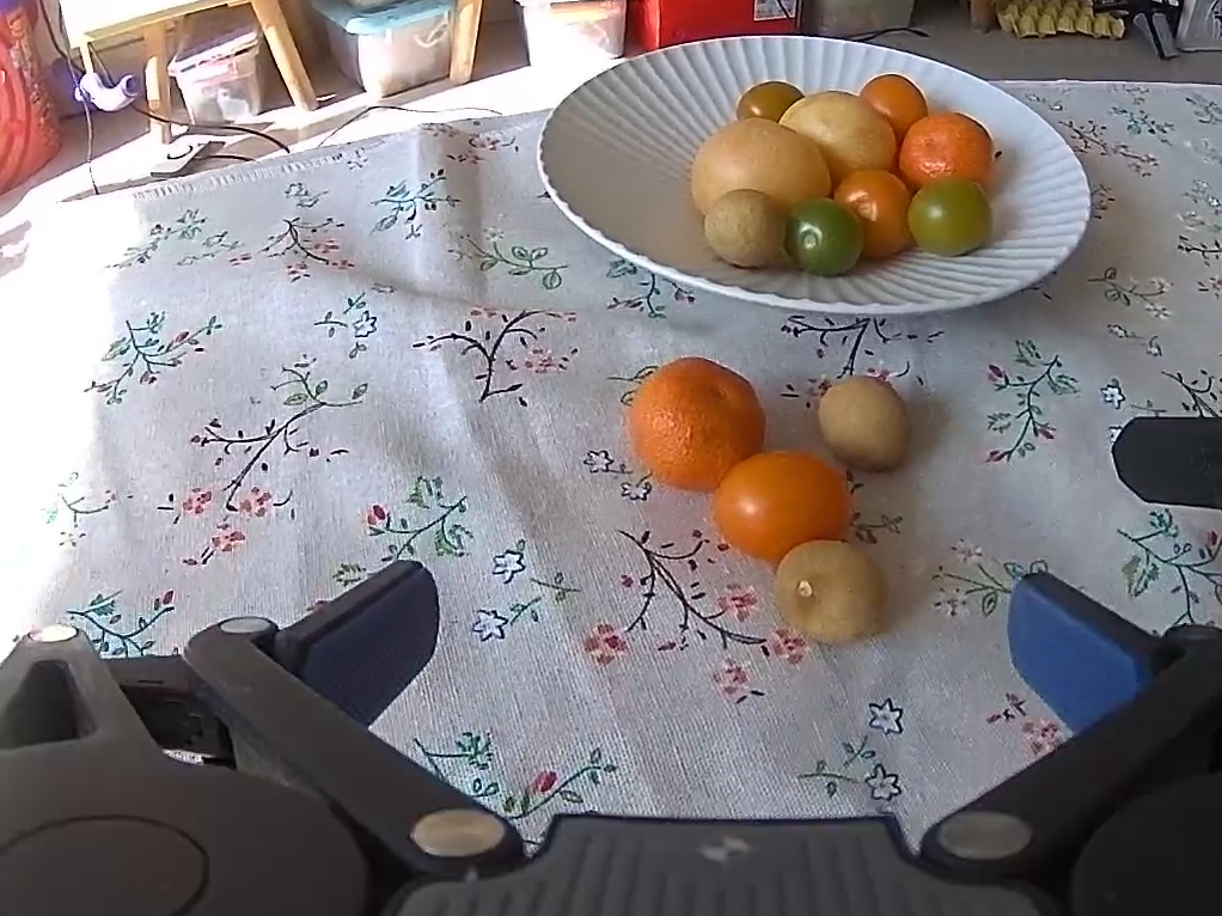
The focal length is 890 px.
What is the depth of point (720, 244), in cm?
28.6
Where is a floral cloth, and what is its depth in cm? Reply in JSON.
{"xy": [282, 379], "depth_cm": 26.6}
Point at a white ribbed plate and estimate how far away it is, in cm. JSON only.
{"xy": [621, 142], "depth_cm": 34.5}
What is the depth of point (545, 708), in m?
0.191
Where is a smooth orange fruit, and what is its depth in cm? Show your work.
Pixel: (873, 196)
Endpoints: (859, 172), (900, 252)
Span in pixels = √((900 − 859)² + (252 − 172)²) = 90 px
Actual span ≈ 3.2 cm
Distance = focal length × actual span / span in pixels = 890 × 3.2 / 90 = 31.6 cm
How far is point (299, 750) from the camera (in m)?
0.068
